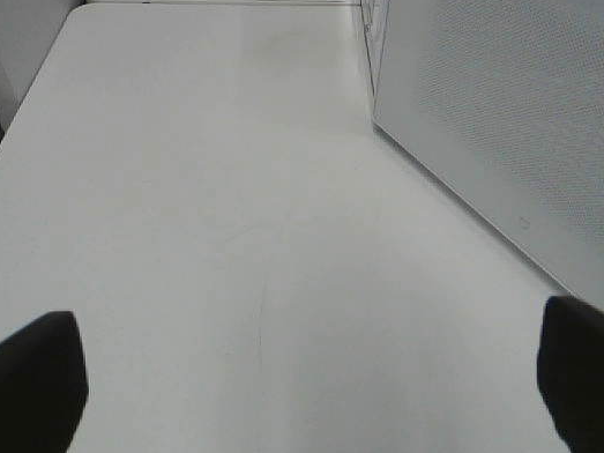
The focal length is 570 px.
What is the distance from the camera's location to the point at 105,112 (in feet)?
1.841

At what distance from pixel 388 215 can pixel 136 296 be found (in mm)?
210

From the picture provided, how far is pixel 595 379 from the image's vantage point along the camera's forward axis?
0.334ft

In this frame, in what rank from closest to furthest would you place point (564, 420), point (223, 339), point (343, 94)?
point (564, 420)
point (223, 339)
point (343, 94)

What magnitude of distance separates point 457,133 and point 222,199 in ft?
0.663

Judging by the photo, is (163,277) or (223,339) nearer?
(223,339)

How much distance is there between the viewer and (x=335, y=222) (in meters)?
0.472

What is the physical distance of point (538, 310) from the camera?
421mm

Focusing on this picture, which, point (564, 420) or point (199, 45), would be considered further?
point (199, 45)

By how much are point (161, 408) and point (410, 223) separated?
0.774 ft

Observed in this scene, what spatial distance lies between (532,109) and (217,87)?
1.082 feet

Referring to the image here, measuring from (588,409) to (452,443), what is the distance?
0.277m

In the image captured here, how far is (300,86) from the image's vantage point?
58.7 centimetres

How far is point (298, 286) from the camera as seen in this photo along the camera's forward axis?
0.433 m

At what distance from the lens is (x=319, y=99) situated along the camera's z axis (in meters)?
0.574

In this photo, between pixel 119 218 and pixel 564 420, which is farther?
pixel 119 218

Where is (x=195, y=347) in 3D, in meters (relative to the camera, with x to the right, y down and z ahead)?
(-0.073, 0.083, 0.402)

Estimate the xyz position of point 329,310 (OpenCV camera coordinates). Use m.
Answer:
(0.020, 0.061, 0.420)

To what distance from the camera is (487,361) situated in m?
0.396

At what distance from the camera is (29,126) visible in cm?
54.7

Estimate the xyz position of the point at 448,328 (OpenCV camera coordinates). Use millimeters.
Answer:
(104, 72, 411)

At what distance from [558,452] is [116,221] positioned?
359 mm

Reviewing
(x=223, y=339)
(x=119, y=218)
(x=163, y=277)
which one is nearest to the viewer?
(x=223, y=339)
